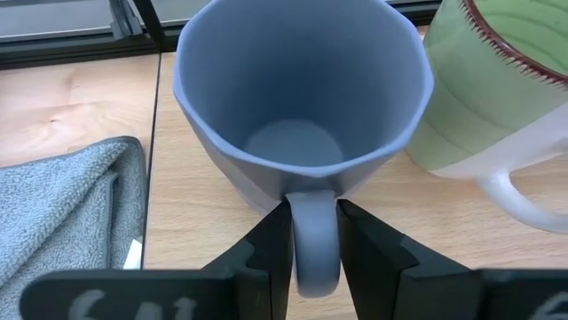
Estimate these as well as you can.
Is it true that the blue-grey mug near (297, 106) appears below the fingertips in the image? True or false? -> False.
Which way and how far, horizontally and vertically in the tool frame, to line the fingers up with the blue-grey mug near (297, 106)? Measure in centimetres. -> Go 0.4 centimetres left and 2.9 centimetres up.
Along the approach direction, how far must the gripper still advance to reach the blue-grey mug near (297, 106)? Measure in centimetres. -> 7.2 centimetres in the pointing direction.
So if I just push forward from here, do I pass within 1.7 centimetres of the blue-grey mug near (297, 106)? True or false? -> False
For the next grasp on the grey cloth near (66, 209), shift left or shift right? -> Confirmed: left.
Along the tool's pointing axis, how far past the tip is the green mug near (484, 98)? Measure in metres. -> 0.015 metres along the approach axis.
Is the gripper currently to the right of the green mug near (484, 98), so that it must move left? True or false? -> False
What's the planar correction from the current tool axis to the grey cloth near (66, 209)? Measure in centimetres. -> The gripper should go 15.9 centimetres left and 3.9 centimetres down.
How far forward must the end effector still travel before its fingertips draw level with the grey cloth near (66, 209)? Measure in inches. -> The grey cloth near (66, 209): 2.8 inches.
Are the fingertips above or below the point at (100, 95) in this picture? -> In the picture, the fingertips are below the point at (100, 95).
